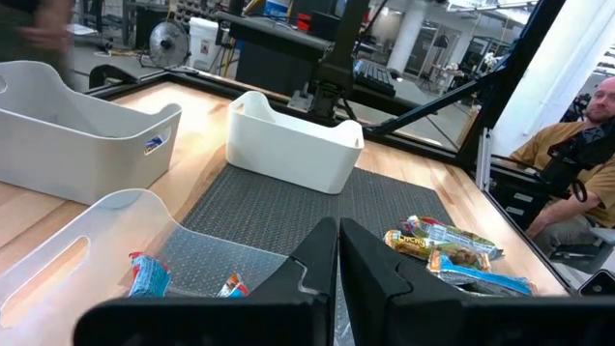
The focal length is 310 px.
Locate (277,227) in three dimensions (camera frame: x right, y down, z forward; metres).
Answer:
(-0.037, 0.067, 0.384)

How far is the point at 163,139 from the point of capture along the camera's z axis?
38.7 cm

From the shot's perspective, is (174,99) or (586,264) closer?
(174,99)

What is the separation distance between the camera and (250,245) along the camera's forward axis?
0.345 metres

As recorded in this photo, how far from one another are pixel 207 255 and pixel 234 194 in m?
0.127

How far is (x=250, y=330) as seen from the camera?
0.035m

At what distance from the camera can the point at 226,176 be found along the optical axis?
17.96 inches

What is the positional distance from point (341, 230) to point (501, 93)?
2.433 ft

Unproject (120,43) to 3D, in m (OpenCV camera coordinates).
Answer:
(-2.158, -1.500, 3.603)

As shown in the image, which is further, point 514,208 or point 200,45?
point 200,45

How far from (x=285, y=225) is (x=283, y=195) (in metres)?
0.066

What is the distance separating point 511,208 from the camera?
806 mm

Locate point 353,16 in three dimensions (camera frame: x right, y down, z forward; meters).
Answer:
(0.091, -0.309, 0.620)

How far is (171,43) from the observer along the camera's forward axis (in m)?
3.351

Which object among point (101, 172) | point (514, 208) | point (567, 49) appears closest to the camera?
point (101, 172)

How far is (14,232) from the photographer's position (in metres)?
0.276

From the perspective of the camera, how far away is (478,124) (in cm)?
72.9

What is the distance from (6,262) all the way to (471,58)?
405.4 cm

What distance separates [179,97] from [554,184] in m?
0.920

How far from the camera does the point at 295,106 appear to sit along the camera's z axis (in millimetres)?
788

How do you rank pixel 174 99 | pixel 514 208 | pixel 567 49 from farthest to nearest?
pixel 567 49 > pixel 514 208 > pixel 174 99

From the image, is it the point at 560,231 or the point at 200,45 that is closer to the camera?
the point at 560,231

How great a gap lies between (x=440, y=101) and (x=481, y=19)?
132.36 inches
